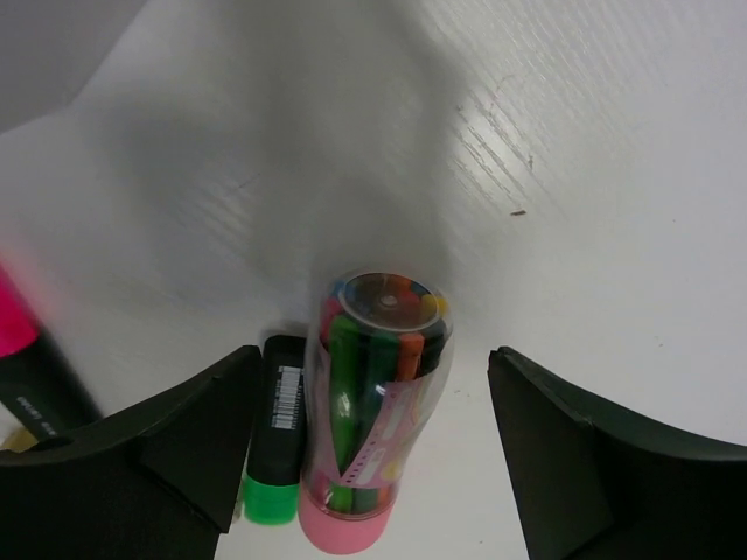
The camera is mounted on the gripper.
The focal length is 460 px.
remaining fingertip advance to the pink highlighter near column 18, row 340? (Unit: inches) I'd say 0.4in.
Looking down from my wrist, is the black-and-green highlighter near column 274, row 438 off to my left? Yes.
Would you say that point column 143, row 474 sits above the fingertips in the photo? No.
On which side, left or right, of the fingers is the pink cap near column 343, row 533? I'm going with left.
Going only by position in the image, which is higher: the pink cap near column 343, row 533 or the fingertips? The fingertips are higher in the image.
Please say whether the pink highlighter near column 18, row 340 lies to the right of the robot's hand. No.
